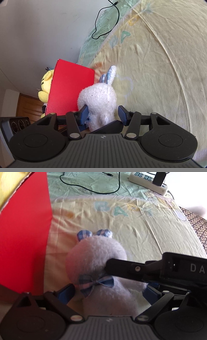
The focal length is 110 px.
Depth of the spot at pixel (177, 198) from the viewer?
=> 581 mm
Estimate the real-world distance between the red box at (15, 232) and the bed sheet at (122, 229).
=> 196 mm
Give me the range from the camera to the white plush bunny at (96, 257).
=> 120 mm
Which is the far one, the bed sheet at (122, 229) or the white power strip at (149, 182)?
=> the white power strip
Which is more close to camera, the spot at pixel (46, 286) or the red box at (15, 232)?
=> the red box at (15, 232)
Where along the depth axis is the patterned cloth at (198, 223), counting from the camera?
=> 555 mm
